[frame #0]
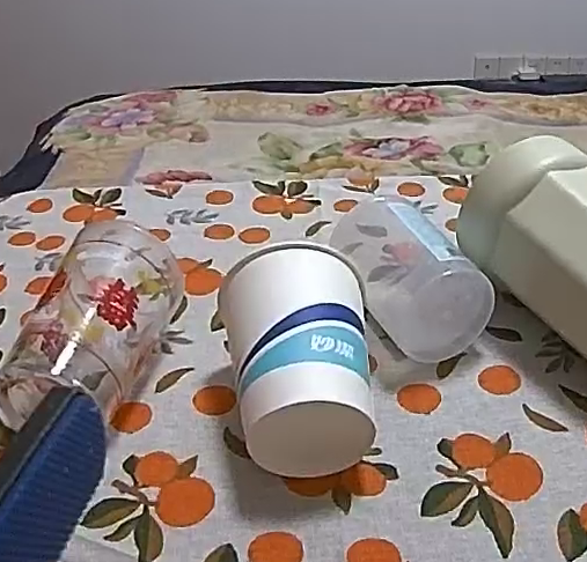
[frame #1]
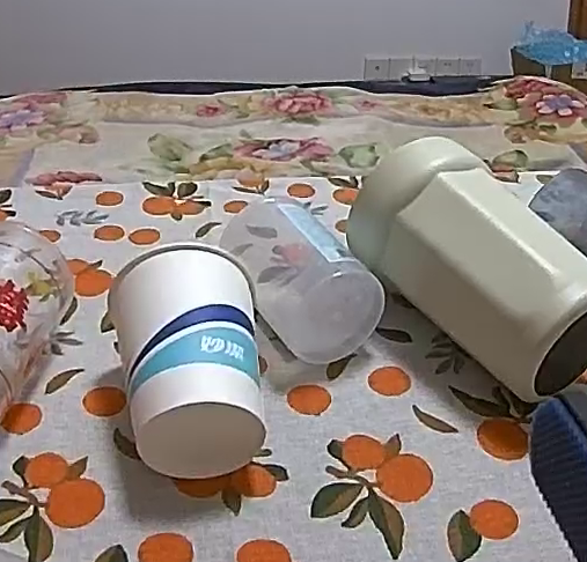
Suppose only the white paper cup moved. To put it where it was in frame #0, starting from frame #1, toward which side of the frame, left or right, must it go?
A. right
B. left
A. right
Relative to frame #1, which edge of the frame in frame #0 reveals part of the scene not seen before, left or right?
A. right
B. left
B. left
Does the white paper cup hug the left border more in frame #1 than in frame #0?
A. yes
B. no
A. yes
